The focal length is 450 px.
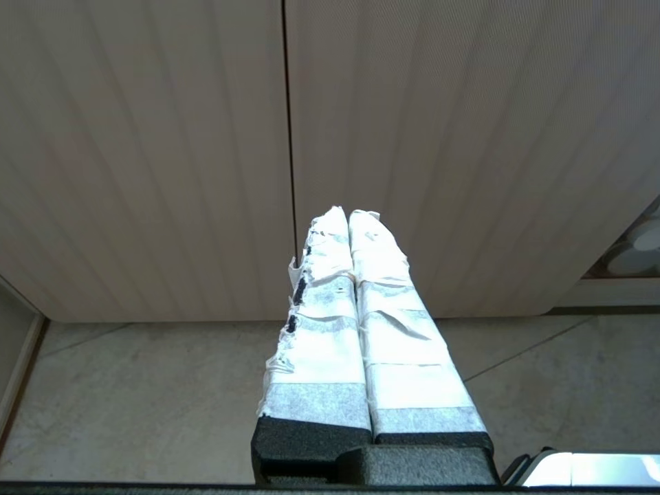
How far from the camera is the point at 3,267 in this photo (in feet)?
1.973

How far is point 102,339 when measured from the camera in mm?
784

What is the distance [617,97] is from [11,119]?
1.825 ft

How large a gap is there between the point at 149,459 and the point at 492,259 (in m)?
0.596

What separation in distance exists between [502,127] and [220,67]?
26.9cm

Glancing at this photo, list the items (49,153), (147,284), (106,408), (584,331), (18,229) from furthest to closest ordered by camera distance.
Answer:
(584,331) > (106,408) > (147,284) > (18,229) > (49,153)

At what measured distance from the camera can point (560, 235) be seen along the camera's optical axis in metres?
0.594

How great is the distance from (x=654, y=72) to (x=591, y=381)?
56.3cm

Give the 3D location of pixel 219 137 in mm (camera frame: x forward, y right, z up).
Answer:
(430, -107, 106)

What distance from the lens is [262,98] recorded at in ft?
1.307

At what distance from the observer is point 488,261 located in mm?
638

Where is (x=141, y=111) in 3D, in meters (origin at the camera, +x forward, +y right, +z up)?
(0.401, -0.172, 0.123)

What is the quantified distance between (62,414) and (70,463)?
8.2cm

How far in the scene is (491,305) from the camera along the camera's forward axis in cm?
75.3

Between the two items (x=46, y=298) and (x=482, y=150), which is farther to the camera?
(x=46, y=298)

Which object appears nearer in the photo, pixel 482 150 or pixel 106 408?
pixel 482 150

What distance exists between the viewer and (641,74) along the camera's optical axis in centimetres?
40.0

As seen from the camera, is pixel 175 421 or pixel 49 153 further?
pixel 175 421

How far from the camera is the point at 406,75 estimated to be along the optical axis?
0.387 metres

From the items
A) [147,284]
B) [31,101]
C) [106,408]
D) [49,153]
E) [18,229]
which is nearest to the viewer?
[31,101]

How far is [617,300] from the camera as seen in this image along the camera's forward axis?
2.616ft

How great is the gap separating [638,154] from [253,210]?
416 mm

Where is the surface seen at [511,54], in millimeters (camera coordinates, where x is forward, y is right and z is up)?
(376, 149, 158)
